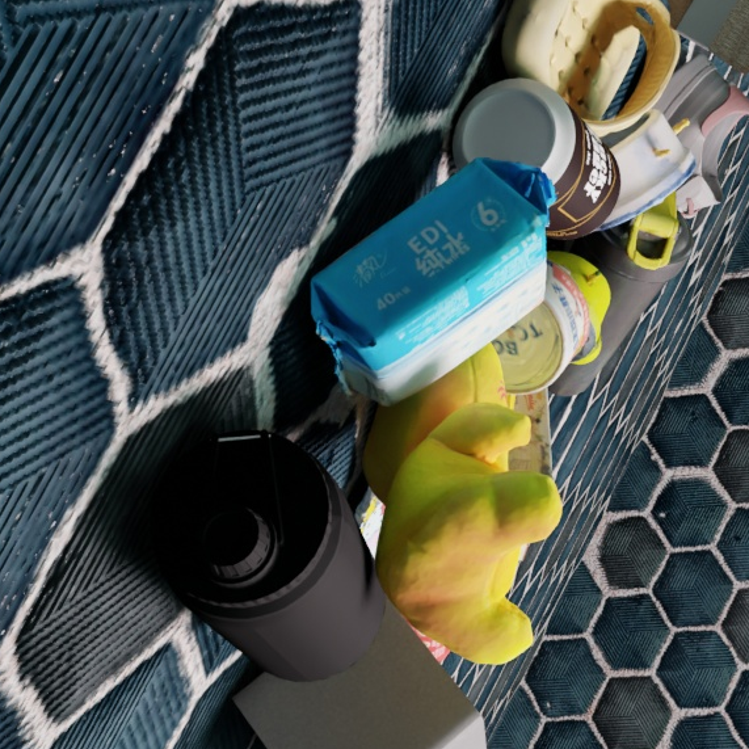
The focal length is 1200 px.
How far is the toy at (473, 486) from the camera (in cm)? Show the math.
Edge pixels: (412, 395), (518, 657)
Physical span across the view: about 15.7 cm
Span in pixels = sqrt((518 - 412)^2 + (657 - 395)^2) = 283 px
Distance from the camera = focal length * physical span / span in pixels = 1200 * 15.7 / 283 = 66.6 cm
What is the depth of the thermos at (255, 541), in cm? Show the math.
Edge pixels: (269, 433), (269, 674)
Physical span across the view: about 11.7 cm
Span in pixels = 674 - 433 = 241 px
Distance from the camera = focal length * physical span / span in pixels = 1200 * 11.7 / 241 = 58.3 cm
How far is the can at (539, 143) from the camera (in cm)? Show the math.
Edge pixels: (468, 103), (611, 212)
Physical span across the view: about 10.7 cm
Span in pixels = sqrt((611 - 468)^2 + (212 - 103)^2) = 180 px
Distance from the camera = focal length * physical span / span in pixels = 1200 * 10.7 / 180 = 71.3 cm
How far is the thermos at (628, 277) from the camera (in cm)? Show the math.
Edge pixels: (679, 214), (550, 391)
Physical span across the view: about 18.8 cm
Span in pixels = sqrt((679 - 550)^2 + (391 - 214)^2) = 219 px
Distance from the camera = focal length * physical span / span in pixels = 1200 * 18.8 / 219 = 103.0 cm
